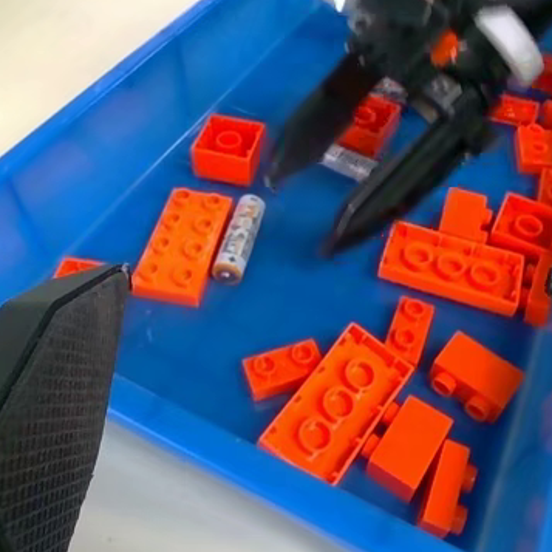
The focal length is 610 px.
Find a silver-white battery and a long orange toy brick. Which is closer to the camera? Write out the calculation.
Silver-white battery: at (245, 224), depth ~ 27.3 cm
Long orange toy brick: at (320, 430), depth ~ 21.2 cm
Comparison: 21.2 < 27.3
Answer: long orange toy brick
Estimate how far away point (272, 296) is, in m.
0.27
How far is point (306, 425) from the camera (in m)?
0.21
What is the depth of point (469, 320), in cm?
25.5
